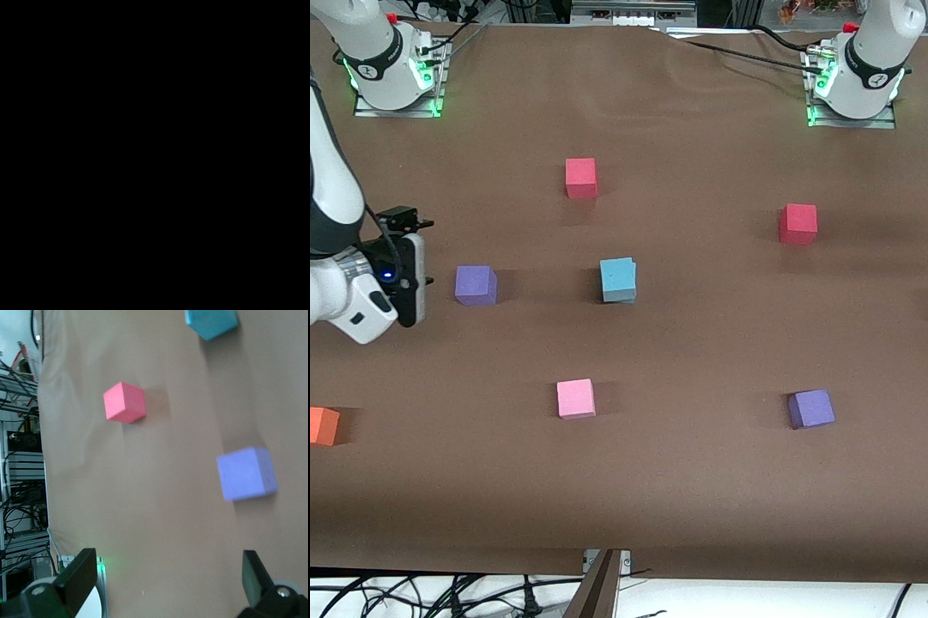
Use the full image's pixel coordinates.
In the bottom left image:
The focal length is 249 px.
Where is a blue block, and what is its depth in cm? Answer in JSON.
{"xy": [211, 322], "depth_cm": 39.2}
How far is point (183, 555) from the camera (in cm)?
46.2
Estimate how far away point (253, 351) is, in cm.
39.3
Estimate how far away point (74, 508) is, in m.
0.680
